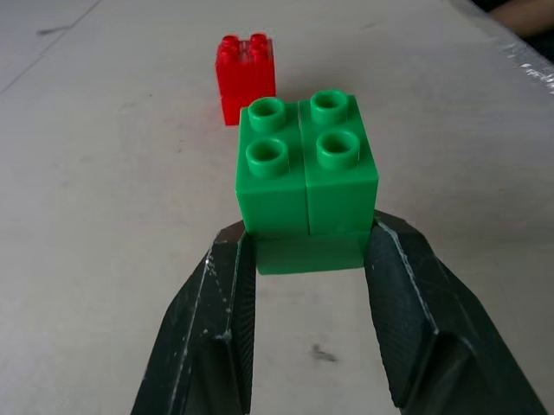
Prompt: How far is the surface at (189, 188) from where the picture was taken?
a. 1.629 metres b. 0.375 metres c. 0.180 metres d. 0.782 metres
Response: c. 0.180 metres

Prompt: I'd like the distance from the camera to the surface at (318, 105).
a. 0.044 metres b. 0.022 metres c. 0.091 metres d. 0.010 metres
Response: c. 0.091 metres

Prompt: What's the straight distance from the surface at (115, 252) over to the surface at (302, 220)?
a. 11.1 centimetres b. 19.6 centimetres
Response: a. 11.1 centimetres

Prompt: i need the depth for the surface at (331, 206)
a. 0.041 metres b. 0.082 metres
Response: b. 0.082 metres

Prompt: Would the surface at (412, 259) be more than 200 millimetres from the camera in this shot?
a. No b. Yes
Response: a. No

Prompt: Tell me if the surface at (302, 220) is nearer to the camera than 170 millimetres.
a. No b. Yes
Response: b. Yes

